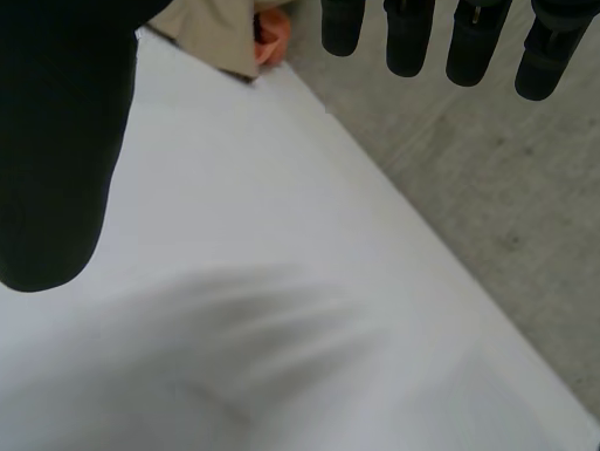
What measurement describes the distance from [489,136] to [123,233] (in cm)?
53.3

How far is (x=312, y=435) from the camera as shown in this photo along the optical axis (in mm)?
230

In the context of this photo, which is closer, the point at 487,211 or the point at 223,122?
the point at 223,122

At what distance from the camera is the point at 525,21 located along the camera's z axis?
598 millimetres

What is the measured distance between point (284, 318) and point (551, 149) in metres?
0.473

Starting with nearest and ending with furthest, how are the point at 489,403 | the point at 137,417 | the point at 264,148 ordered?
the point at 137,417 < the point at 489,403 < the point at 264,148

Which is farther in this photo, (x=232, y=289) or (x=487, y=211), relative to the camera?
(x=487, y=211)

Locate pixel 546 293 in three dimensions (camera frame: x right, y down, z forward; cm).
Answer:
(32.2, 8.8, 58.2)

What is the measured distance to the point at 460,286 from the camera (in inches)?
22.08

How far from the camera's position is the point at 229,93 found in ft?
1.645

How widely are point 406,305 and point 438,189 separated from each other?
0.993 ft

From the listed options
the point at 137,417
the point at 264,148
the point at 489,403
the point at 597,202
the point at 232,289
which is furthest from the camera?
the point at 597,202

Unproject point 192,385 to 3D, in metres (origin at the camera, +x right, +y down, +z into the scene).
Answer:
(-0.048, 0.072, 0.208)

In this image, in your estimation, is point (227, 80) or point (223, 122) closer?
point (223, 122)

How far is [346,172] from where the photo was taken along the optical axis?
1.898 feet

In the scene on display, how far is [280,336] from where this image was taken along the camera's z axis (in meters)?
0.269

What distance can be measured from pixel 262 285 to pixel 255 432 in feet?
0.334

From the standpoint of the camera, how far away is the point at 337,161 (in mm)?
589

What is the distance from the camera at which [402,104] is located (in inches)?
27.49

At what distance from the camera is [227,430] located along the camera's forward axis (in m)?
0.202

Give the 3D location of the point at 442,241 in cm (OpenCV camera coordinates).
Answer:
(20.7, 2.4, 66.0)

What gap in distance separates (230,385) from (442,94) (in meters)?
0.570

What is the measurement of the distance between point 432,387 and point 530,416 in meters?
0.156
